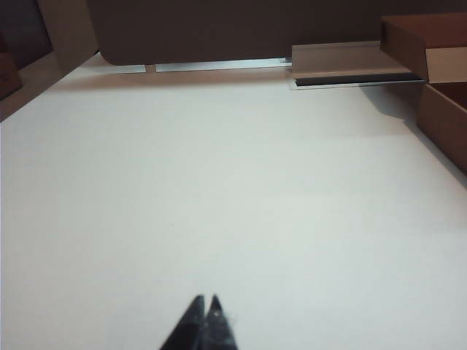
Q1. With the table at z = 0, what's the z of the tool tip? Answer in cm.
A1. 13.7

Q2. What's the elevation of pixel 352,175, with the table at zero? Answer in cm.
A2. 0.0

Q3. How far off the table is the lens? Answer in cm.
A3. 22.0

